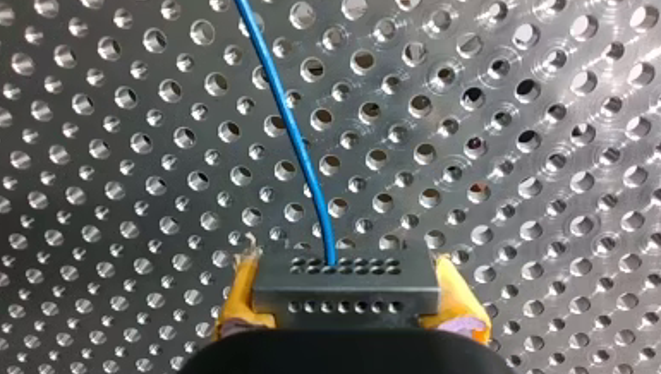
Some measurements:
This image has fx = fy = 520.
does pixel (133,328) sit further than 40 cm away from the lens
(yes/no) No
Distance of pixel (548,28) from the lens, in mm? I'd say 189 mm.
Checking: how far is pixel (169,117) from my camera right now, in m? Estimated at 0.221 m.
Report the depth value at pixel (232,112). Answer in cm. Depth: 21.6 cm.
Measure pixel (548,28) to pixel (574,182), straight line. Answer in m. That's roughly 0.064 m.
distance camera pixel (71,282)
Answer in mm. I'd estimate 262 mm.
